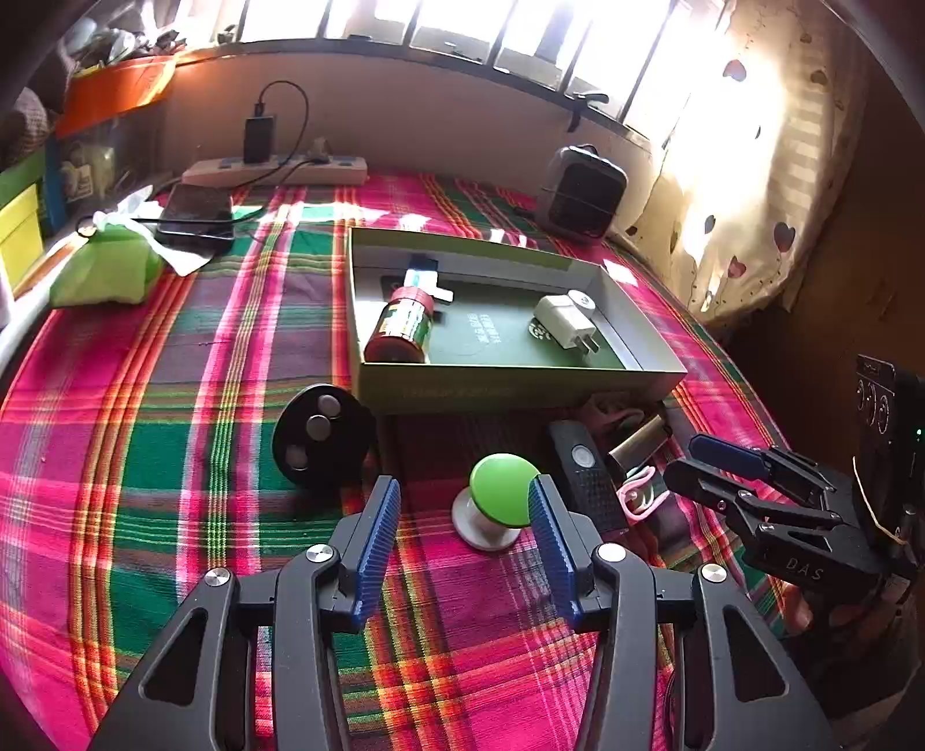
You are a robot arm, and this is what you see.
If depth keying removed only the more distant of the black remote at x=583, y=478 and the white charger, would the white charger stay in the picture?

no

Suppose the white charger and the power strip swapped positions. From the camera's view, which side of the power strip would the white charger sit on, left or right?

left

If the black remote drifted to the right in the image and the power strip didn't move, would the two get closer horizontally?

no

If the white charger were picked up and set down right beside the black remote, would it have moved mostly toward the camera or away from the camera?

toward the camera

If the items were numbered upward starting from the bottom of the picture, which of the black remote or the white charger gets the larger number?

the white charger

